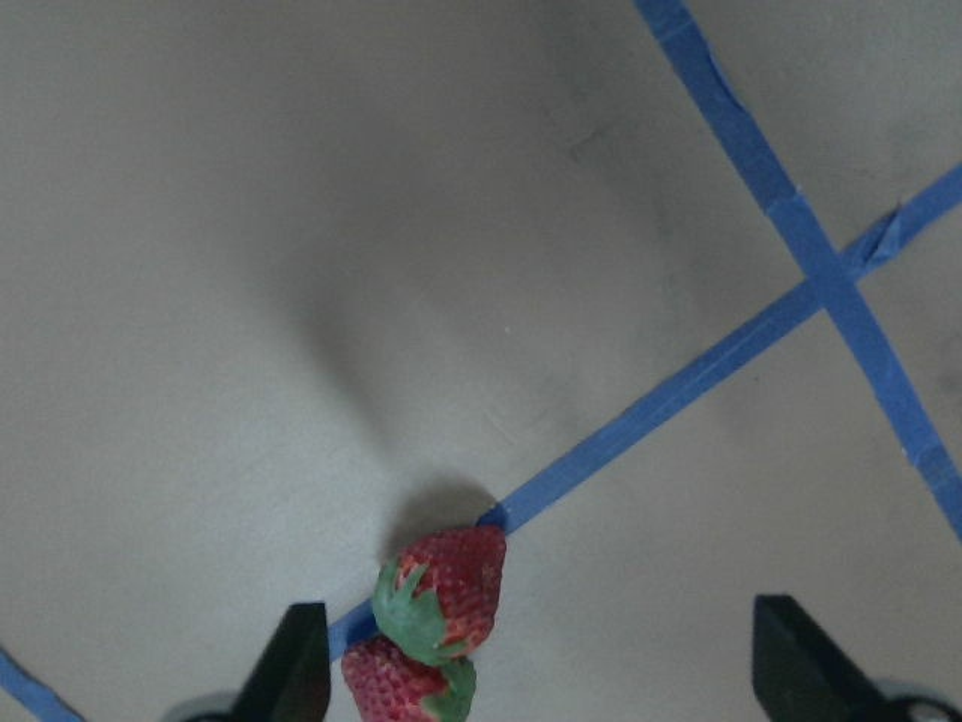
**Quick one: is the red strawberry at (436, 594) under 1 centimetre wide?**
no

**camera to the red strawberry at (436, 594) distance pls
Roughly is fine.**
7 inches

